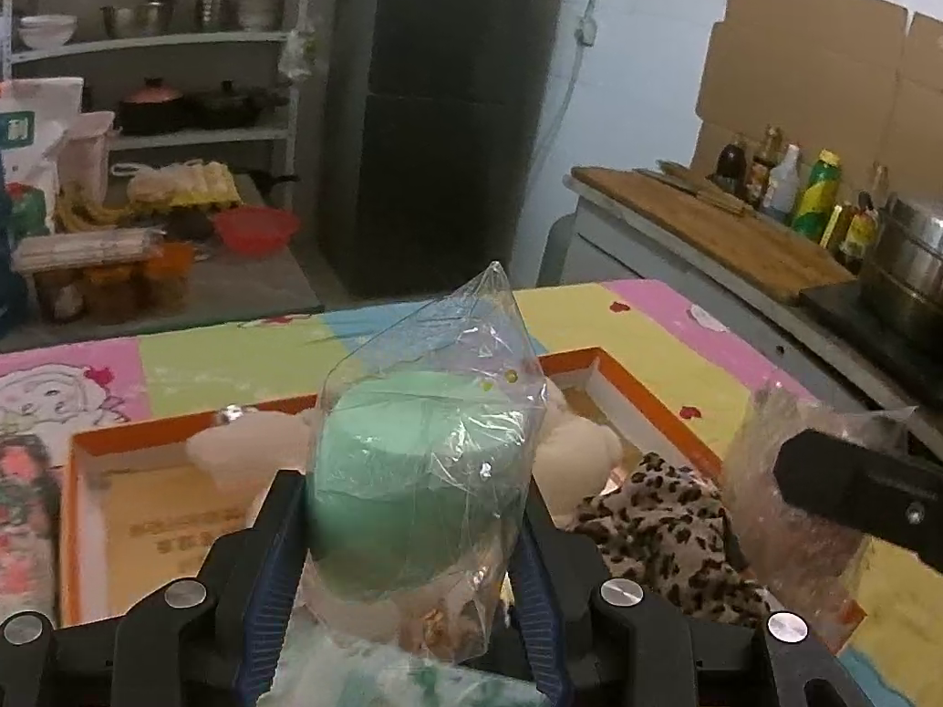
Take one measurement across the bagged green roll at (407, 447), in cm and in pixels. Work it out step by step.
Physical size ≈ 4.0 cm
Opposite edges: (316, 427), (531, 475)
Size in the image = √((531 − 316)² + (475 − 427)²) = 220 px
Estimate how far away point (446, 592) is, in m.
0.089
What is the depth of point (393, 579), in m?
0.091
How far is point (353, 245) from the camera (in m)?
1.953
